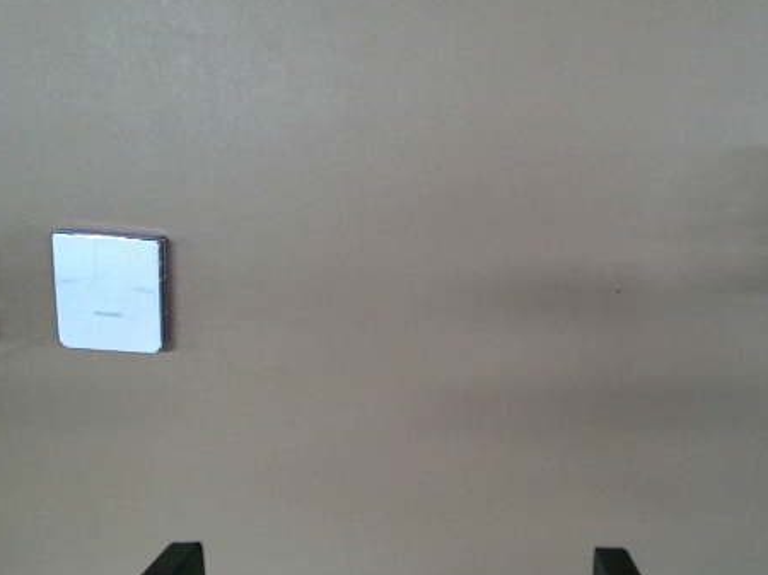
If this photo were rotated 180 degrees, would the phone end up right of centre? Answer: Yes.
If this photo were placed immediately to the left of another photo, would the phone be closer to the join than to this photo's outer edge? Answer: No.
